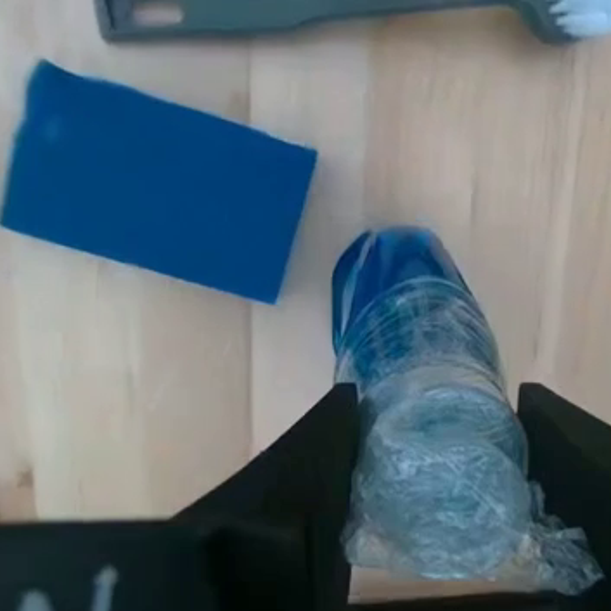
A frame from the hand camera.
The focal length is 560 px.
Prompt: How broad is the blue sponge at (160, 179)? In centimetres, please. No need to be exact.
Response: 6 centimetres, roughly.

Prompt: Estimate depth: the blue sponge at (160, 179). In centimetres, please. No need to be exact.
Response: 21 centimetres, roughly.

